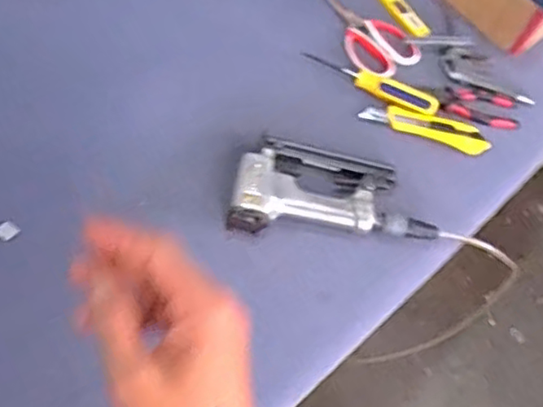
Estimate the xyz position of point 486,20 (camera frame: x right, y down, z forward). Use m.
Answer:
(0.319, -0.271, 0.922)

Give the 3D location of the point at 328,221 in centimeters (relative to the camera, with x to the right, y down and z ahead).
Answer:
(6.9, 2.1, 75.6)

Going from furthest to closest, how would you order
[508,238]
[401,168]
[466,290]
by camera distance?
[508,238] > [466,290] > [401,168]

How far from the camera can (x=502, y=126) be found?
86.5cm

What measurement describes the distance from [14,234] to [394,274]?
1.468 feet

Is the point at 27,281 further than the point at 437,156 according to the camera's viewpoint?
No

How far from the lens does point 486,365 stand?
1.521 meters

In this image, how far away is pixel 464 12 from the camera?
94.3cm

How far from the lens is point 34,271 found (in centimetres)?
70.2

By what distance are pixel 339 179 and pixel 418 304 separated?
0.822 meters

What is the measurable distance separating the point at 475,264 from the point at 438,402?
0.339 m

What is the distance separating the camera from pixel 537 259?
5.418 ft

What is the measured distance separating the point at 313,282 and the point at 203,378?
1.516 feet

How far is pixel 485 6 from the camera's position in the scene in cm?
91.4

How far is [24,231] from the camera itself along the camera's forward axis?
2.375ft

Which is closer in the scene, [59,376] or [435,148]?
[59,376]

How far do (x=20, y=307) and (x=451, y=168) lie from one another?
0.553 metres

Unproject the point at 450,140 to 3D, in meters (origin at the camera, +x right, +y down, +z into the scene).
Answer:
(0.241, -0.085, 0.837)

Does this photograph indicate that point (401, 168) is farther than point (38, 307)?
Yes

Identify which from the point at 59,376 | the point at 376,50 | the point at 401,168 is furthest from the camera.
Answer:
the point at 376,50

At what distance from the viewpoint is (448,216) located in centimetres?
80.9

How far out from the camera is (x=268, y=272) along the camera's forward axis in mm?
750

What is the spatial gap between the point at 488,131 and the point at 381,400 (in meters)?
0.802
